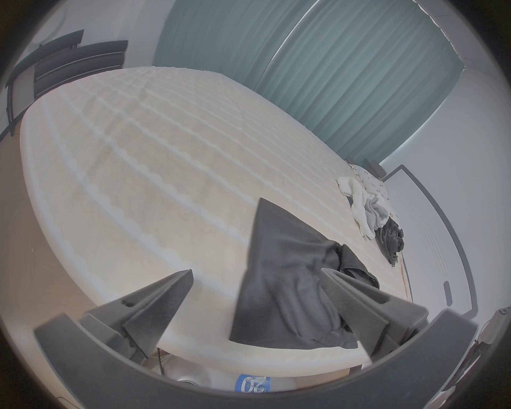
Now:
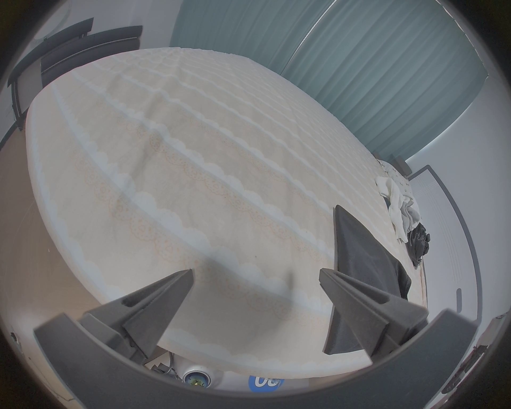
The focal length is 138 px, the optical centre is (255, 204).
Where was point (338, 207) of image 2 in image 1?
[261, 199]
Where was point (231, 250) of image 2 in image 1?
[138, 223]
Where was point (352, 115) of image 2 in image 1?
[324, 123]
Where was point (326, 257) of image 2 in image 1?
[238, 242]
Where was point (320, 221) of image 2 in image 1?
[237, 210]
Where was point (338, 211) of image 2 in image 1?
[262, 203]
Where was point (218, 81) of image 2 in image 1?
[174, 98]
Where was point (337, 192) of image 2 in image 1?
[273, 188]
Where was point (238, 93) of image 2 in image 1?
[189, 108]
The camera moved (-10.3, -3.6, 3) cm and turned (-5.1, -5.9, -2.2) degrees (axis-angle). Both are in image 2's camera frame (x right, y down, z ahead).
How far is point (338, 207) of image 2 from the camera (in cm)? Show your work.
In image 1: (261, 199)
Lens distortion: too large to triangulate
Estimated depth ≈ 22.2 cm
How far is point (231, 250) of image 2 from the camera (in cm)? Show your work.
In image 1: (138, 223)
Lens distortion: too large to triangulate
Estimated depth ≈ 11.7 cm
